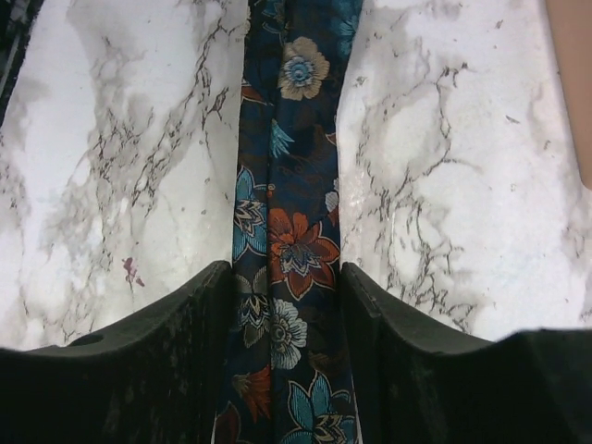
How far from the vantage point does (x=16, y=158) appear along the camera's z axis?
16.6 cm

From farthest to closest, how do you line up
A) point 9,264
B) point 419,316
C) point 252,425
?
point 9,264 → point 252,425 → point 419,316

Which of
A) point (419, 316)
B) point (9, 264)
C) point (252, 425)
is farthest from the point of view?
point (9, 264)

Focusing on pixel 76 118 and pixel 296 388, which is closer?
pixel 296 388

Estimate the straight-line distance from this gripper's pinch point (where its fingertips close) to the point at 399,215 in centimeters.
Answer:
5.7

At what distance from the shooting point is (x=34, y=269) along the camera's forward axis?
0.505 feet

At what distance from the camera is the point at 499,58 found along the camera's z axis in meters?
0.182

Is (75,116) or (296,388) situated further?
(75,116)

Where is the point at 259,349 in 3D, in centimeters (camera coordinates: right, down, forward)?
(-1.5, 4.7, 13.8)

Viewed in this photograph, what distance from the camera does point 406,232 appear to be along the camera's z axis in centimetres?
15.9

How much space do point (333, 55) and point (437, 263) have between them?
0.104 m

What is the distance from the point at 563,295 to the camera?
0.503 ft

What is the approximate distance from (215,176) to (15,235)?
9.1cm

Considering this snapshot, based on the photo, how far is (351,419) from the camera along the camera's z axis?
13.3 cm

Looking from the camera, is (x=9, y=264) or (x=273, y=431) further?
(x=9, y=264)

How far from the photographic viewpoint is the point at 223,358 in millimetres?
126

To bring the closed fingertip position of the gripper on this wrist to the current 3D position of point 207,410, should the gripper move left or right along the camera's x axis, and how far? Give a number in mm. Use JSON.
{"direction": "left", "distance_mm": 21}

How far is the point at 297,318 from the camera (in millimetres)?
137

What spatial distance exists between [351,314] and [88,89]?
6.47 inches

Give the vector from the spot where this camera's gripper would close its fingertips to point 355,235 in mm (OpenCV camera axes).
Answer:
(31, -15, 10)

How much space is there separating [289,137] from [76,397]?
4.82 inches

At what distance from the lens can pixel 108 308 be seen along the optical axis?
5.91 inches

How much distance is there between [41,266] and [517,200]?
213 mm

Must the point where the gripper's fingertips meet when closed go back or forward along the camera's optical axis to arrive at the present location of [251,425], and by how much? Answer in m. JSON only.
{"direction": "back", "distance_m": 0.018}

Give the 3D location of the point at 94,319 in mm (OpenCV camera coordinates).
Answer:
(-85, 39, 149)

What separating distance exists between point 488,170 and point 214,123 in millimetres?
130

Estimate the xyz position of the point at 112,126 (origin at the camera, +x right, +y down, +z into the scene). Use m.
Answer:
(-0.088, -0.047, 0.171)
